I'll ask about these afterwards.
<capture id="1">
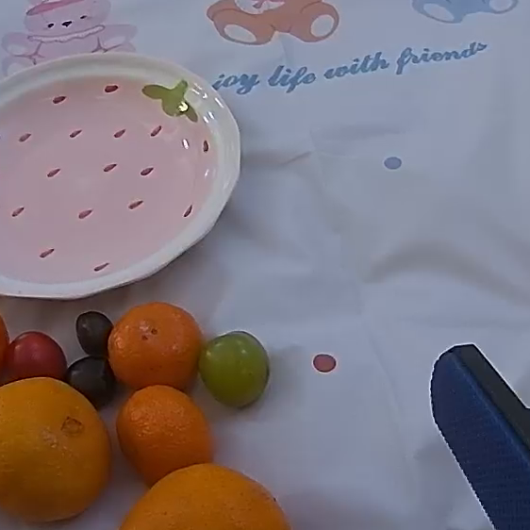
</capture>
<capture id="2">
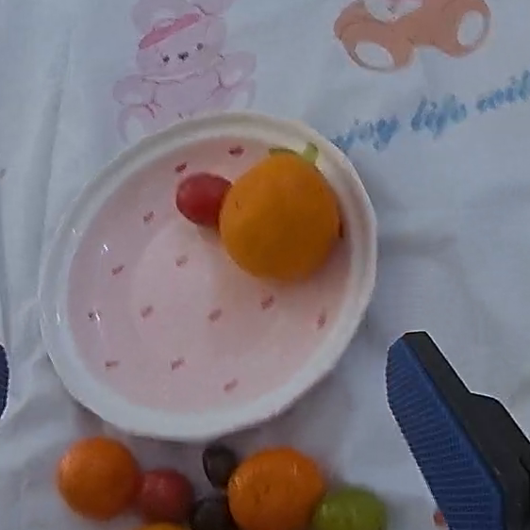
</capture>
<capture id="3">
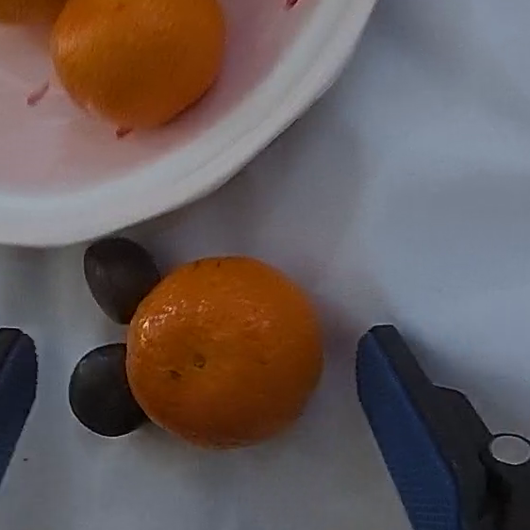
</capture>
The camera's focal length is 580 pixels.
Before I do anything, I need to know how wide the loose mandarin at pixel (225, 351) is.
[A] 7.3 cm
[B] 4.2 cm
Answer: B
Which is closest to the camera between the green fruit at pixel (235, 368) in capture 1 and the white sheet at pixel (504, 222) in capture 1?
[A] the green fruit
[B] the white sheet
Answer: A
